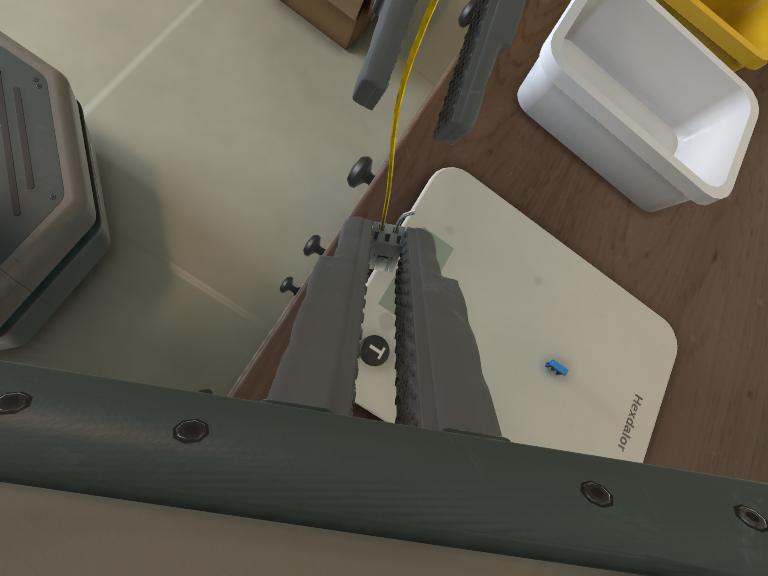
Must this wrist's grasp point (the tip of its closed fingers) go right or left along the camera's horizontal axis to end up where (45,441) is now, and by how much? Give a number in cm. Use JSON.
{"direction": "left", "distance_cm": 4.3}

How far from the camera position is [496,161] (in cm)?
37.6

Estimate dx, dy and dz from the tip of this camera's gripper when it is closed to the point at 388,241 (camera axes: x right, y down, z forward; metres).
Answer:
(0.002, -0.004, 0.001)

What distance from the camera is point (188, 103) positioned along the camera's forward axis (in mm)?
1141

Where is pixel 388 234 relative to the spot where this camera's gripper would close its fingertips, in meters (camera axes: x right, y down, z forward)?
(0.002, -0.006, -0.005)

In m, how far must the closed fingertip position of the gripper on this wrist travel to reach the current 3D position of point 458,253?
0.128

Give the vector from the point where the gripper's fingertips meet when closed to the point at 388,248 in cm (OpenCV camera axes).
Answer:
(0.2, -0.1, -0.3)

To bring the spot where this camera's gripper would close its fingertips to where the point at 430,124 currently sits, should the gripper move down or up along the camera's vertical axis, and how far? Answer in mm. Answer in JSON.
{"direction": "up", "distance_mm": 102}

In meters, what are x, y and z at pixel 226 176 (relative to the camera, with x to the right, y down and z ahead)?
(-0.350, -0.248, 1.132)

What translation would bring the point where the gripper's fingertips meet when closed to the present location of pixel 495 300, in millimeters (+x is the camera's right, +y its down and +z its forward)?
(71, 23, 120)

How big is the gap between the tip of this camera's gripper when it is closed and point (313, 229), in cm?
98.4

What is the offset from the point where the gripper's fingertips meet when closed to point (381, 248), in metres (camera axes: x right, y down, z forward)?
(-0.001, -0.001, -0.002)

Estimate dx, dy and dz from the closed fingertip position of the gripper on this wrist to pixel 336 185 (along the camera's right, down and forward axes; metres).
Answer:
(-0.113, -0.229, 1.008)

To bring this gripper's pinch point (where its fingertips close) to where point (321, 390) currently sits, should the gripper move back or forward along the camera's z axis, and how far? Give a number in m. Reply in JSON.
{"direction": "back", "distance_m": 0.108}

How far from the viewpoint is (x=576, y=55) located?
0.427m

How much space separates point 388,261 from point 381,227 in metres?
0.021

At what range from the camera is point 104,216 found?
3.172 ft

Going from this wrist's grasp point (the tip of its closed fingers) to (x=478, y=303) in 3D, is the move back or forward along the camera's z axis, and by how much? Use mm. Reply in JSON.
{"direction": "forward", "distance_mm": 115}
